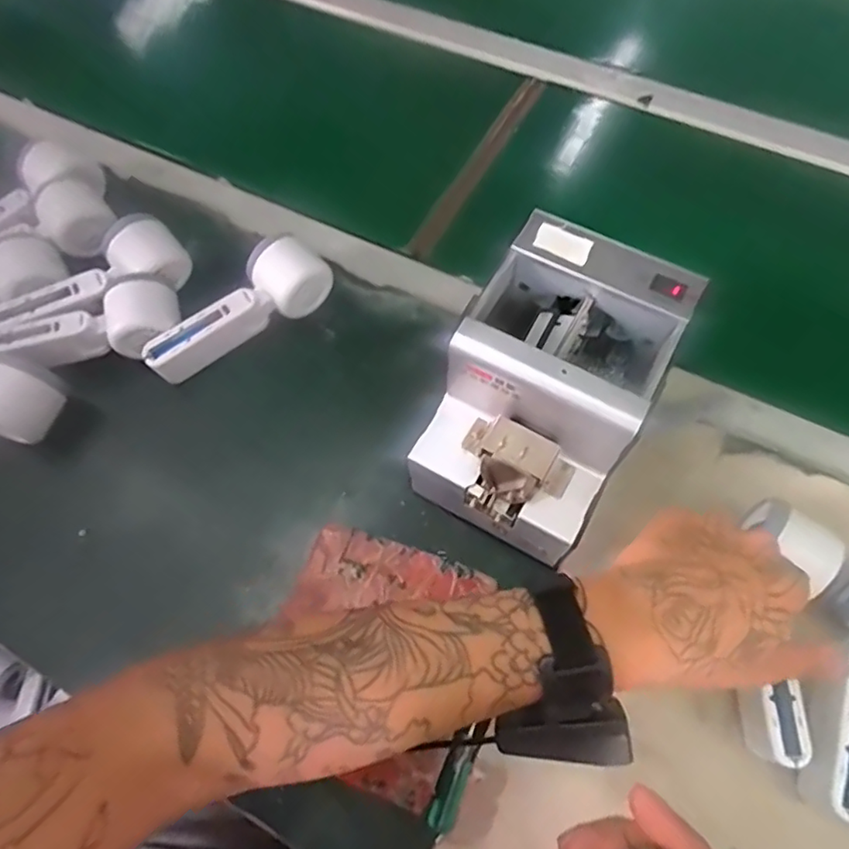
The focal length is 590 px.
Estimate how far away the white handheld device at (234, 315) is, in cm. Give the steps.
Edges: (168, 382), (314, 253)
Physical size ~ 17.2 cm
Size in pixels = sqrt((314 - 168)**2 + (382 - 253)**2) = 195 px
Distance from the camera = focal length * physical size / size in pixels = 590 * 17.2 / 195 = 52.0 cm
